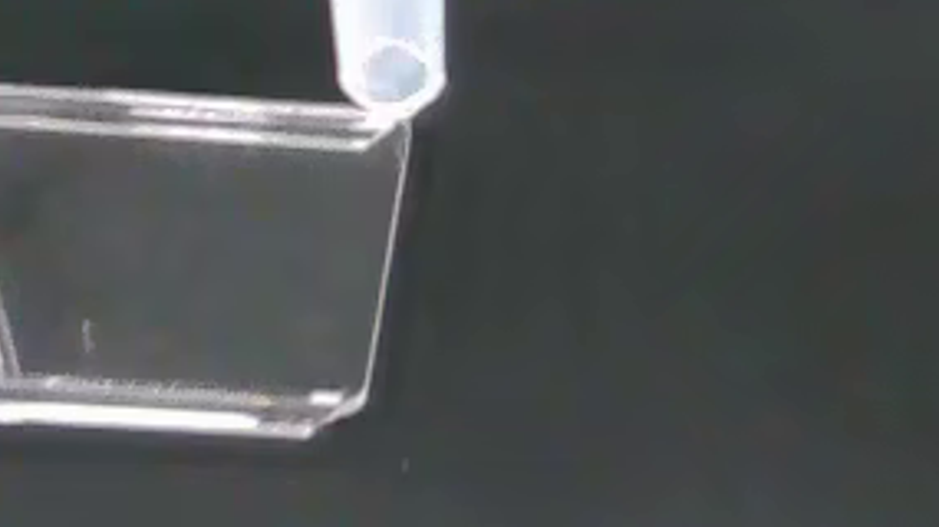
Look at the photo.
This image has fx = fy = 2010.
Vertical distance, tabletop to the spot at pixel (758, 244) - 0in.
